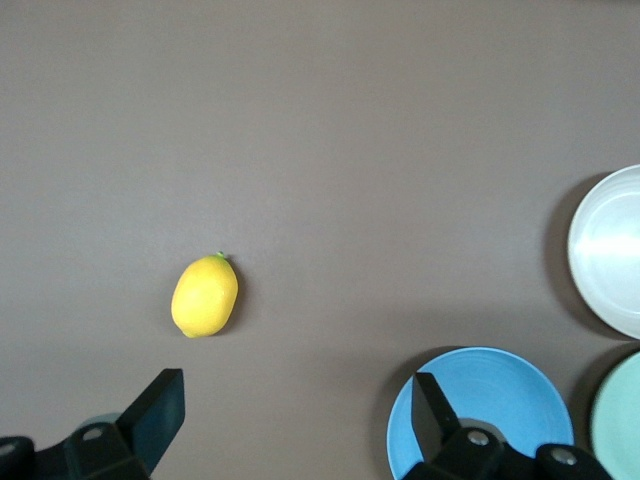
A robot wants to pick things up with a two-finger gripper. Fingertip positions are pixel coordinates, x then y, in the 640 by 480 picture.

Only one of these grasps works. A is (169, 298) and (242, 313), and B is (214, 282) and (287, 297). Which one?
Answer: A

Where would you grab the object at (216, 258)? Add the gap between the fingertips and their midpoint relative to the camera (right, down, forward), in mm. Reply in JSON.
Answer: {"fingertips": [[173, 283], [245, 305]], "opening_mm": 81, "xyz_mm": [-122, 53, 415]}

